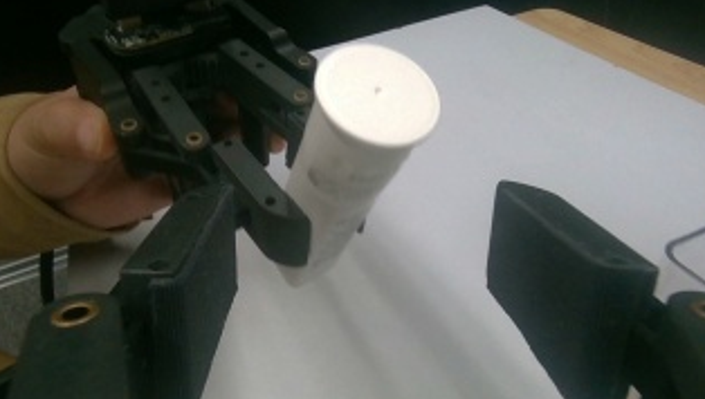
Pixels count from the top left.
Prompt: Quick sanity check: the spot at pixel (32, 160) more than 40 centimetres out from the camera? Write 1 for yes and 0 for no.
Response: 0

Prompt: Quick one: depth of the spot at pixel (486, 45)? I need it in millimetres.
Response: around 533 millimetres

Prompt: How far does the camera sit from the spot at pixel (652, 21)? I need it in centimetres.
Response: around 140.7 centimetres

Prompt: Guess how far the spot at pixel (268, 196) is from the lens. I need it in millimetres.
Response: around 134 millimetres

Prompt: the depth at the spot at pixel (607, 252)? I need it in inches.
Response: around 3.1 inches

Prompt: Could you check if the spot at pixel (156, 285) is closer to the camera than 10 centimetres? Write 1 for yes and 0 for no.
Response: 1

